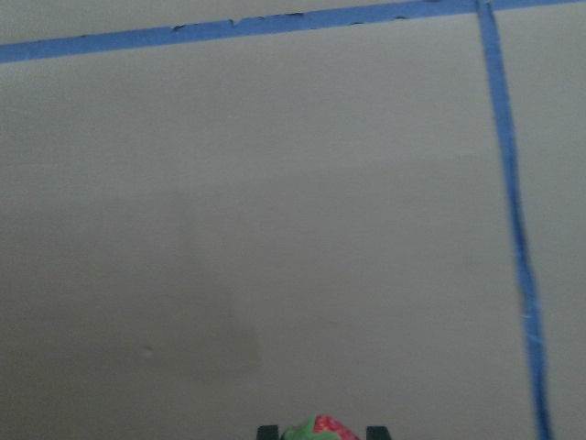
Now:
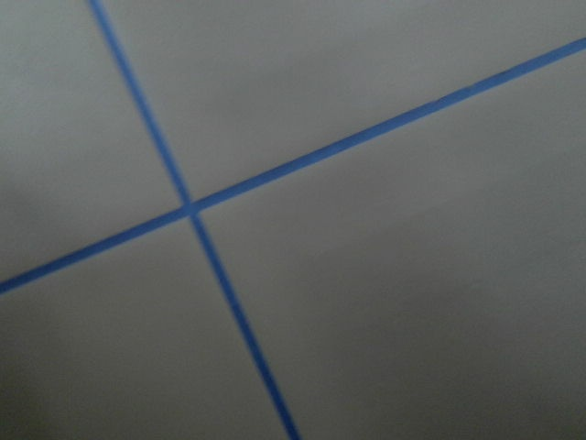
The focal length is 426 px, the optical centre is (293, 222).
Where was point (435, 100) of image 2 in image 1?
[173, 29]
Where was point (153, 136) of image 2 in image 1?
out of view
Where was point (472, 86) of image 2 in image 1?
[237, 25]
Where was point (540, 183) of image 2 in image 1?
[310, 209]
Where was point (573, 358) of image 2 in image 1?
out of view
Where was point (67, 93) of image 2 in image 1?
out of view
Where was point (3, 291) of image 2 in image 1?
out of view
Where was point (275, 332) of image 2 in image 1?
out of view
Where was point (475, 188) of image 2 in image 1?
[201, 187]
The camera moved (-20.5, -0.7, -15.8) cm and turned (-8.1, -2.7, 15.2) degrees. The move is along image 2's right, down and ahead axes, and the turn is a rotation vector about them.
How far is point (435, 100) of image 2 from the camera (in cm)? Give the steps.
Same point in image 1: (173, 29)
Lens distortion: small
With the camera's turn undone = (173, 29) rotated by (8.1, 2.7, -15.2) degrees = (129, -5)
Disparity in x = 129 − 435 = -306 px
Pixels from centre = 129 − 293 = -164 px
Depth = (focal length × move right − pixels from centre × move ahead) / disparity = (426 × (-20.5) − (-164) × (-15.8)) / (-306) = (-8733 − 2591.2) / (-306) = -11324.2 / (-306) = 37.0 cm
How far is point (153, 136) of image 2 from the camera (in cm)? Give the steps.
Same point in image 1: out of view, so can't triangulate
Depth by eye ≈ 37.5 cm
